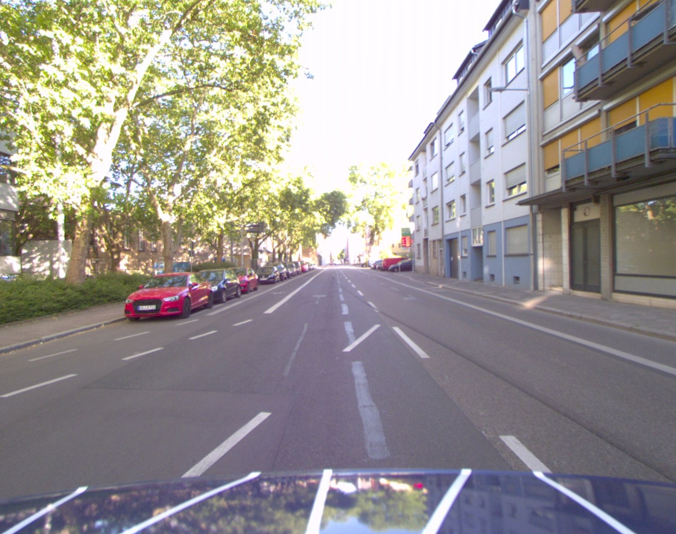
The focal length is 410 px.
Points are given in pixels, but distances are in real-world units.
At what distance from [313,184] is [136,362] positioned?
44.6m

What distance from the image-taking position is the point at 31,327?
1128 cm

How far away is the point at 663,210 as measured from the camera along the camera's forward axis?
12984mm

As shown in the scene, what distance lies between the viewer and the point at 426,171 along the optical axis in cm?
3924

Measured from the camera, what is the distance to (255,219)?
4687 centimetres

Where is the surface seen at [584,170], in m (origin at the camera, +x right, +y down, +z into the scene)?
(7.06, -2.77, 11.93)

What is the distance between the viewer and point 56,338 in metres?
9.81

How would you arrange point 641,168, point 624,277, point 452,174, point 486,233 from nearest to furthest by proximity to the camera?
point 641,168, point 624,277, point 486,233, point 452,174

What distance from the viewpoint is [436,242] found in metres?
35.8

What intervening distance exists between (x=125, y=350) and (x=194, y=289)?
16.4 ft

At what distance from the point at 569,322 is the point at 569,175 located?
4.65 m

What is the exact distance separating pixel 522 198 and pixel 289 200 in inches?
737

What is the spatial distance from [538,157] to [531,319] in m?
8.76

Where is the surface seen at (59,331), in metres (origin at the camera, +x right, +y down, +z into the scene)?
(-7.45, 1.72, 10.75)

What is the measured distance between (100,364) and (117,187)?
36539 mm

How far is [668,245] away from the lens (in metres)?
13.0

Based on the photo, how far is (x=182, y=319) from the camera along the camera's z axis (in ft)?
40.2

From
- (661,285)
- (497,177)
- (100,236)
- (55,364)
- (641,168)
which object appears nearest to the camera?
(55,364)

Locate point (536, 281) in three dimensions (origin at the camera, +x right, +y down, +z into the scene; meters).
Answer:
(8.48, 0.61, 17.73)

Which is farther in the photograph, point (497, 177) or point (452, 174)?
point (452, 174)

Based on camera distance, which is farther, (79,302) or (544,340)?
(79,302)

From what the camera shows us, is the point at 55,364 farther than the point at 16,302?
No

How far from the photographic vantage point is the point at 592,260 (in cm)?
1409
